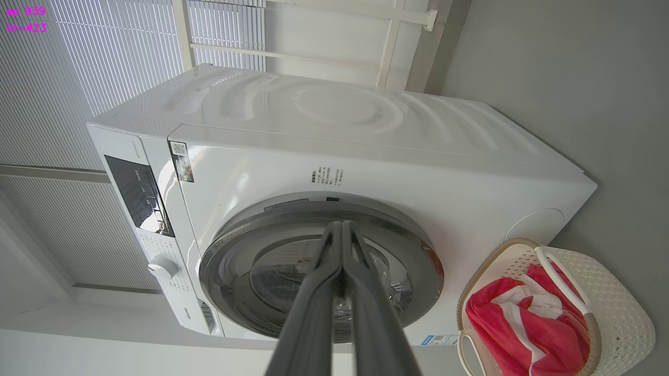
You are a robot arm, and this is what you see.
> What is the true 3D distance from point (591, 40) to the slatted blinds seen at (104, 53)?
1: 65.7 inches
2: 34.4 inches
1
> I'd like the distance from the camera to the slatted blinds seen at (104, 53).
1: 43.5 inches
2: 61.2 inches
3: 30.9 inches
1
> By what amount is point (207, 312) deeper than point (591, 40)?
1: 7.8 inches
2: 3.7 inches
1
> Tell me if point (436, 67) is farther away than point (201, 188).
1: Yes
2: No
1
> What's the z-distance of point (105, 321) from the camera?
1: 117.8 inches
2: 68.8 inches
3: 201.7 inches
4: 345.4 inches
2
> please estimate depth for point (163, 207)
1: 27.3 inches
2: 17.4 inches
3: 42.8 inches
2
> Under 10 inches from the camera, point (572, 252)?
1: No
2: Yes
1
